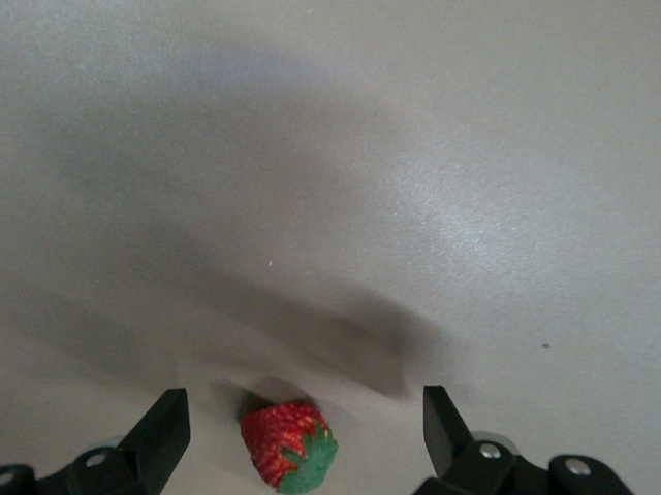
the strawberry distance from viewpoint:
141 millimeters
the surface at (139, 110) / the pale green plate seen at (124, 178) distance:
can't see any pale green plate
